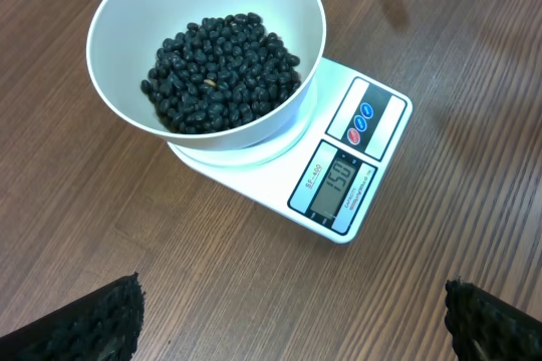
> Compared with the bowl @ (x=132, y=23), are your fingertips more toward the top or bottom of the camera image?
bottom
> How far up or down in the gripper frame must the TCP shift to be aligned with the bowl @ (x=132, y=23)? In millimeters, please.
72mm up
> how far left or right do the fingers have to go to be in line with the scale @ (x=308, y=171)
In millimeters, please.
6mm right
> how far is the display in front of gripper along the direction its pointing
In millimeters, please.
186mm
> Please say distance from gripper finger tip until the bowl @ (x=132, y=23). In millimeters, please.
263mm
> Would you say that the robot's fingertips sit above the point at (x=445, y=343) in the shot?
yes
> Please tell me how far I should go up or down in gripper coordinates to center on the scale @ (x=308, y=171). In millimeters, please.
43mm down
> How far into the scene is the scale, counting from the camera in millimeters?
279mm
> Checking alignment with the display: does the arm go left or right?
right
